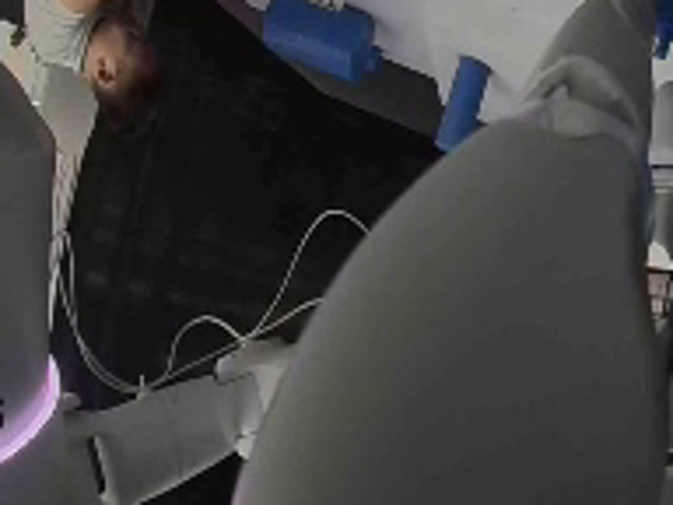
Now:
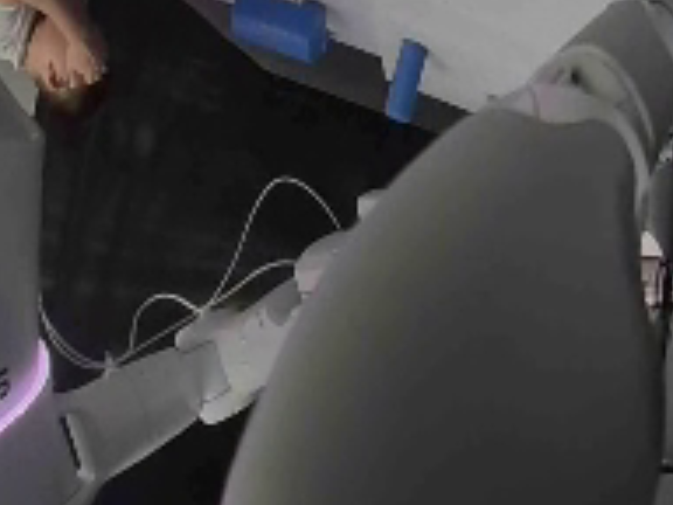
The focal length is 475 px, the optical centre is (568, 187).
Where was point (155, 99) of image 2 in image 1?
[215, 116]
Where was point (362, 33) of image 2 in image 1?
[415, 50]
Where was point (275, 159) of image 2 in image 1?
[334, 182]
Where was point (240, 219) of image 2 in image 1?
[297, 240]
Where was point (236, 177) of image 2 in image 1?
[295, 197]
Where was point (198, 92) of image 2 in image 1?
[258, 111]
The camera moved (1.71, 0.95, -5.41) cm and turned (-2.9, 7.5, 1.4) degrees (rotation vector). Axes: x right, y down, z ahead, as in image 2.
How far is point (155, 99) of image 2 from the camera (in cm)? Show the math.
Same point in image 1: (215, 116)
Lens distortion: too large to triangulate
Depth by eye: about 104.4 cm
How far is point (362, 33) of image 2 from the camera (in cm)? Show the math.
Same point in image 1: (415, 50)
Lens distortion: too large to triangulate
Depth by eye: about 30.6 cm
